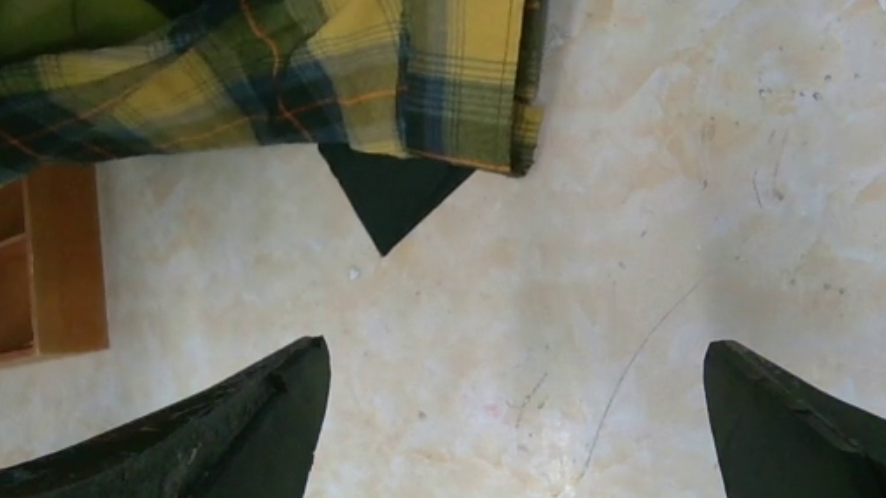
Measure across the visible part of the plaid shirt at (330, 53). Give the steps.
True span ≈ 24.3 cm
Endpoints: (4, 66), (538, 46)
Apparent span = √((538 − 4)² + (66 − 46)²) = 534 px
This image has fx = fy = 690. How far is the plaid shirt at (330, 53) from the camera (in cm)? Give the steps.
Depth = focal length × true span ÷ apparent span = 690 × 24.3 ÷ 534 = 31.4 cm
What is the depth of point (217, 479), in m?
0.094
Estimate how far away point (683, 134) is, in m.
0.294
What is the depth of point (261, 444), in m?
0.111
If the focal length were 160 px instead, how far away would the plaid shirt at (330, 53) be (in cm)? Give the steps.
Depth = focal length × true span ÷ apparent span = 160 × 24.3 ÷ 534 = 7.3 cm
